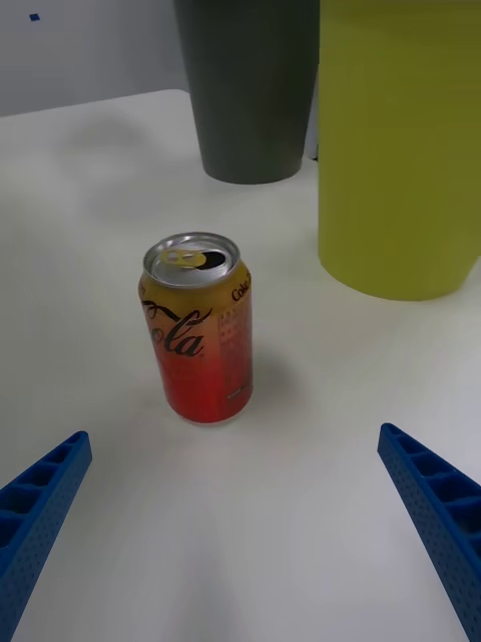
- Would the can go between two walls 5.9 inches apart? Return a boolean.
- true
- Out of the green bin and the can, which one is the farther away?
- the green bin
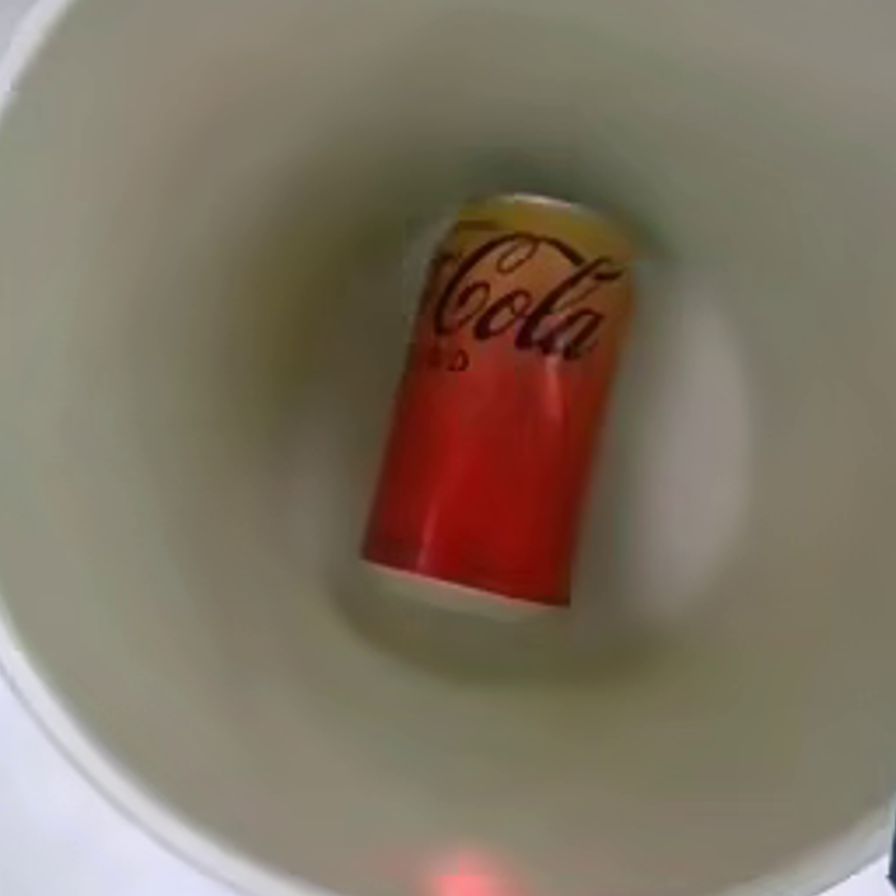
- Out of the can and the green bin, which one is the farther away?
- the can
